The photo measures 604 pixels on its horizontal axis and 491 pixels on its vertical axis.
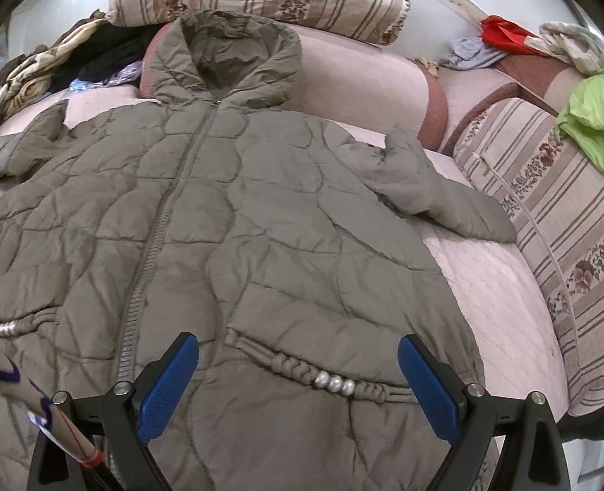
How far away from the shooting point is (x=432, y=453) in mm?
114

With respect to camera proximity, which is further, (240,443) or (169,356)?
(240,443)

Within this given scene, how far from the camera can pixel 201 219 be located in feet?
0.68

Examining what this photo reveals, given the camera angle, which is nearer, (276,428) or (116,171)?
(276,428)

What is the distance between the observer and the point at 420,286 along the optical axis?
212 mm

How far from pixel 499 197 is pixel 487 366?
46.9 centimetres

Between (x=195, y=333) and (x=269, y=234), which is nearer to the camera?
(x=195, y=333)

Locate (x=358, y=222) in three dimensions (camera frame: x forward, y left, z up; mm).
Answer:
(256, -58, 24)

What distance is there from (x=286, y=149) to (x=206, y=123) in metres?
0.13

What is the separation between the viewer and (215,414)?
0.11 m

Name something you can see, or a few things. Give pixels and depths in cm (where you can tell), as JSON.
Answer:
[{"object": "olive quilted hooded jacket", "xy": [236, 209], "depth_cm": 22.8}, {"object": "pink bed cover", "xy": [489, 283], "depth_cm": 31.1}, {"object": "green cloth", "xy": [600, 117]}]

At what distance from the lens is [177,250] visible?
17.9 centimetres

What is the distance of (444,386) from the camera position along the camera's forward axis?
0.07 meters

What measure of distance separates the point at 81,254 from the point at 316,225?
8.24 inches

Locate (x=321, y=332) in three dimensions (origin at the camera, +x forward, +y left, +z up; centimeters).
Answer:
(16.0, -1.3, -5.7)

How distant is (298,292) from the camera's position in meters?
0.18

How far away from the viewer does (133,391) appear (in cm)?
5.8

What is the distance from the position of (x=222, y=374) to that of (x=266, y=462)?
57 mm
